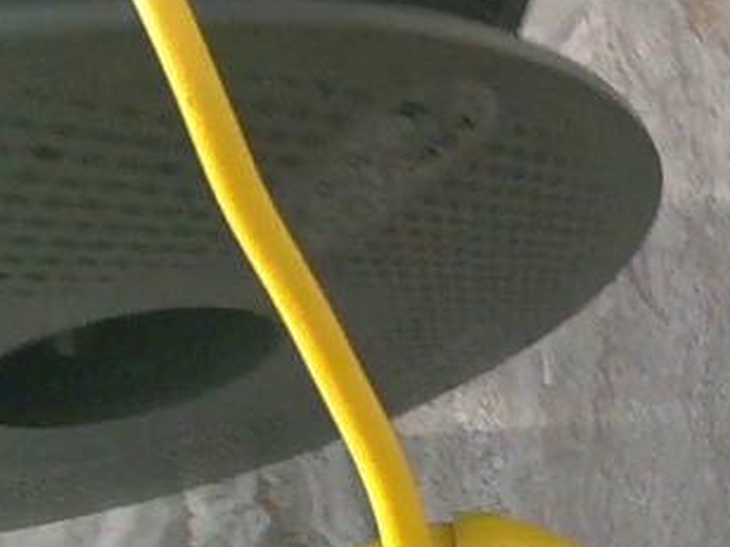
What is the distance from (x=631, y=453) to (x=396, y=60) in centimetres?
18.7

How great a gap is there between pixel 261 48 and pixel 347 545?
7.51 inches

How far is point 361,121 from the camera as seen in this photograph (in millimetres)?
105

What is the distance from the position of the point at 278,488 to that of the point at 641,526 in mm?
99

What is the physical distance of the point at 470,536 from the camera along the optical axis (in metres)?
0.086

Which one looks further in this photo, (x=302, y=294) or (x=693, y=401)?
(x=693, y=401)

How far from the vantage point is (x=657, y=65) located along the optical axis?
296mm

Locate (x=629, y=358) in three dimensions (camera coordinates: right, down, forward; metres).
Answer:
(0.076, 0.024, 0.263)

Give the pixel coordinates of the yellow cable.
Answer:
(219, 166)

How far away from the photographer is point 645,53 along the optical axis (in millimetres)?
297

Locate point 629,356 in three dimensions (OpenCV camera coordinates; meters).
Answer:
(0.076, 0.024, 0.263)

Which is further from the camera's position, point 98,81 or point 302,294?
point 98,81

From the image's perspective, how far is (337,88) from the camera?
0.322ft

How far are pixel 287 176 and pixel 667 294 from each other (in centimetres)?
18.7

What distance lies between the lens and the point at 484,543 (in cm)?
8.5

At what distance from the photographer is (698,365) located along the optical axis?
10.24 inches

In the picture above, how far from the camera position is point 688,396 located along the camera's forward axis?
0.845 feet
